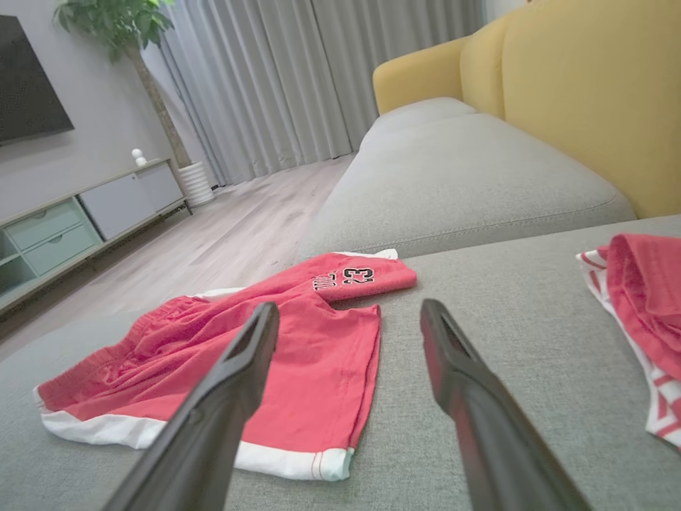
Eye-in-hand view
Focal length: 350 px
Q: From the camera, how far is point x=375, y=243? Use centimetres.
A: Approx. 57.3 cm
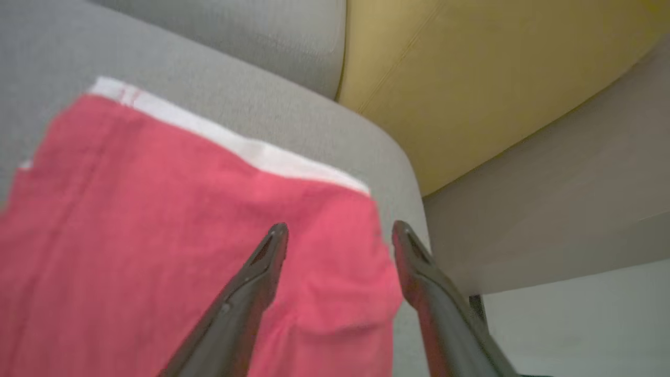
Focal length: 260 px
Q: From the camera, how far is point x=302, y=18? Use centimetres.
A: Approx. 39.7 cm
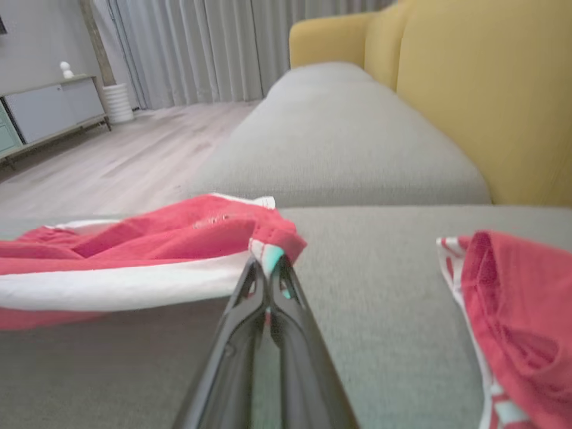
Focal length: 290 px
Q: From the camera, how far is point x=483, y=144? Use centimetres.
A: Approx. 56.8 cm
